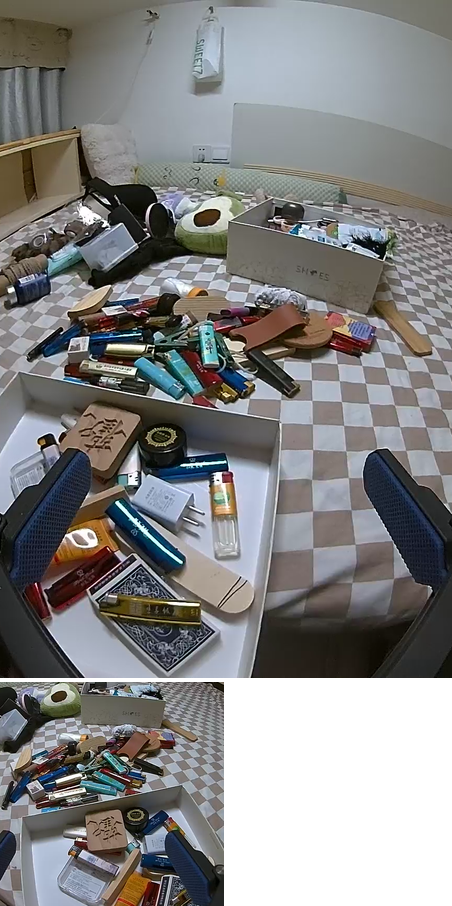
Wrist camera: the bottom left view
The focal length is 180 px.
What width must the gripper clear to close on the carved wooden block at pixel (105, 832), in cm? approx. 6.3 cm
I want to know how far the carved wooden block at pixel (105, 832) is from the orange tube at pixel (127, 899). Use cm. approx. 11.3 cm
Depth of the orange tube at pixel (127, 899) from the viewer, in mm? approx. 207 mm
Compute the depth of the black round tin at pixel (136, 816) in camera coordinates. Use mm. approx. 301 mm
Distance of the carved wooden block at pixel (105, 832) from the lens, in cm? approx. 27.9 cm
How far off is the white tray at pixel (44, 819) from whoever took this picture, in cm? approx. 29.3 cm
